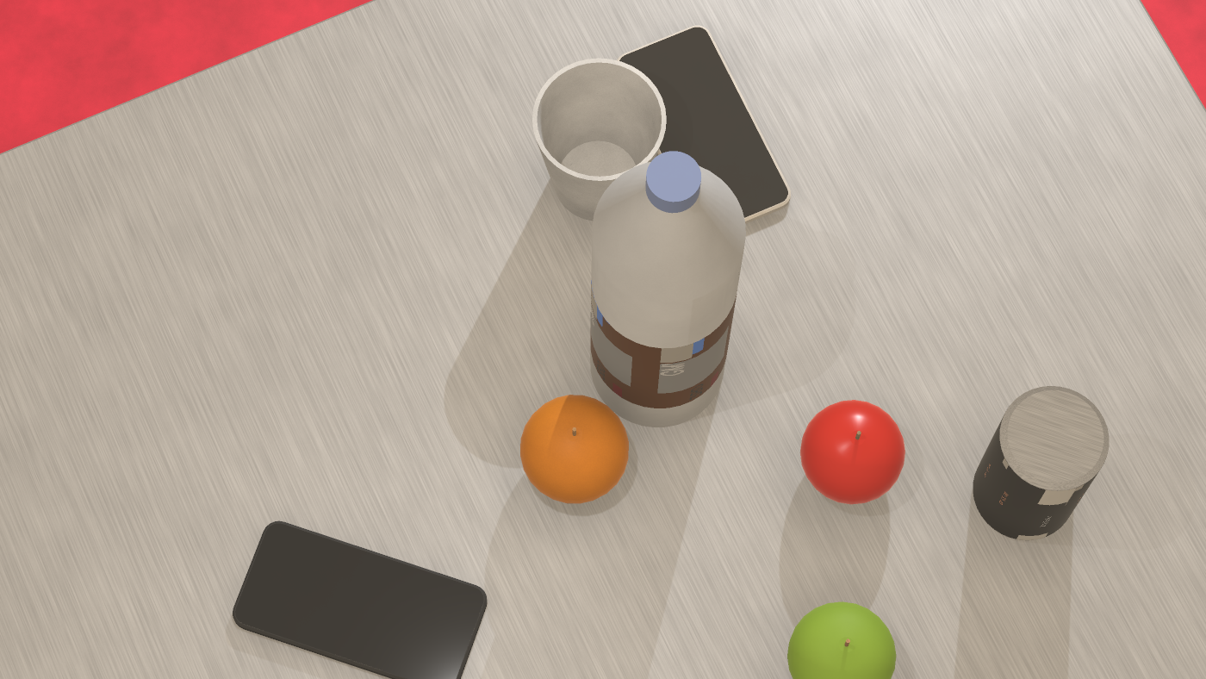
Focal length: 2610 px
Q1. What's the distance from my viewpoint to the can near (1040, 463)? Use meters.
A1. 1.56 m

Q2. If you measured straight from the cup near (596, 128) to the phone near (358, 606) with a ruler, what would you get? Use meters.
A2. 0.36 m

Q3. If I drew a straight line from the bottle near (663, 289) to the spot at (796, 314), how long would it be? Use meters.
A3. 0.27 m

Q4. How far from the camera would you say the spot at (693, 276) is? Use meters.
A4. 1.46 m

